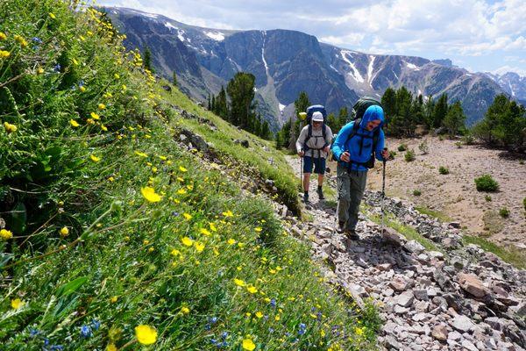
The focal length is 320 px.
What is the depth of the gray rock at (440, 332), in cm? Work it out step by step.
Opposite edges: (440, 324), (440, 341)
Physical size: about 29.1 cm
Apparent size = 341 - 324 = 17 px
Depth = focal length * physical size / apparent size = 320 * 29.1 / 17 = 547.8 cm
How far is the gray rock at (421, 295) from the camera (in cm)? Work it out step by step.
Opposite edges: (413, 294), (428, 294)
Physical size: about 28.8 cm
Apparent size = 428 - 413 = 15 px
Depth = focal length * physical size / apparent size = 320 * 28.8 / 15 = 614.4 cm
